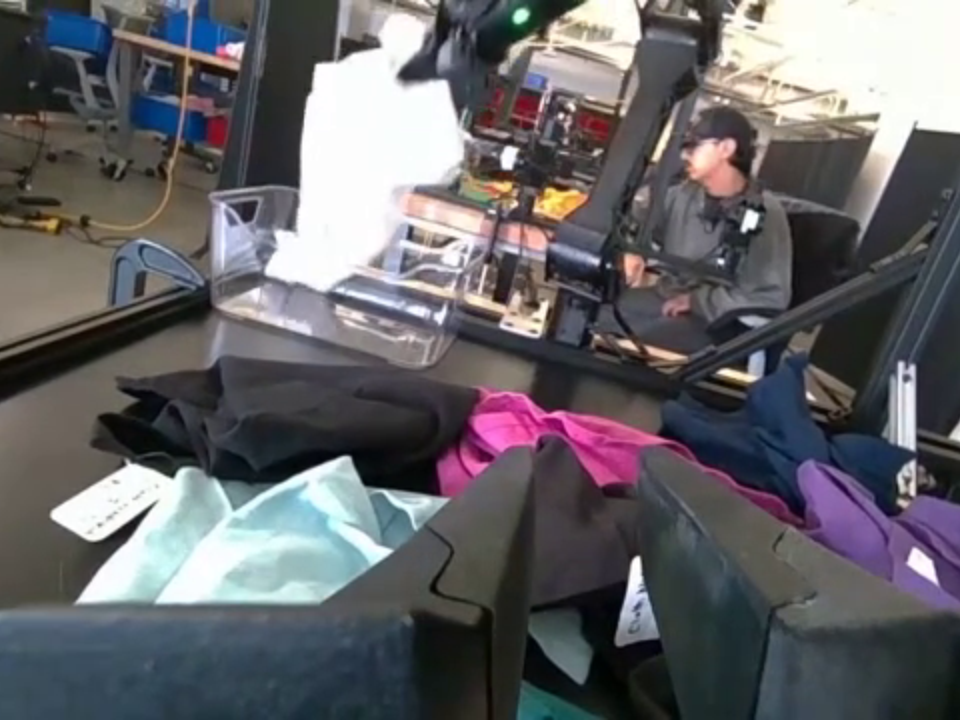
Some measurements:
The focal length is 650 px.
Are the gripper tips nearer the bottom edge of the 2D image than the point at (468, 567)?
No.
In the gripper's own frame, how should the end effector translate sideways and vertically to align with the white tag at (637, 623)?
The alignment correction needed for the white tag at (637, 623) in gripper coordinates is 3.9 cm to the right and 16.6 cm down.
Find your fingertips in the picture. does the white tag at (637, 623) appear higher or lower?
In the picture, the white tag at (637, 623) appears lower than the fingertips.
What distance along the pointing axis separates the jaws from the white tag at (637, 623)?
15.3 cm from the fingertips.
